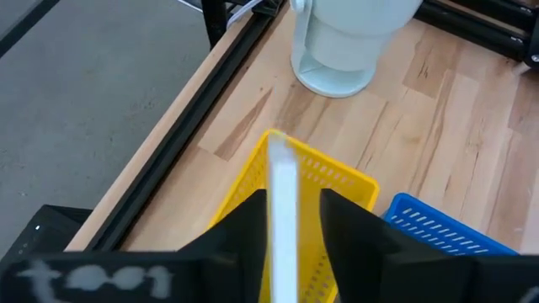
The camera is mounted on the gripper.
1. is the yellow tray located at (324,173) left of the jaws
(Y/N)
N
2. From this vantage point, how far off is the yellow tray located at (324,173)?
25.5 cm
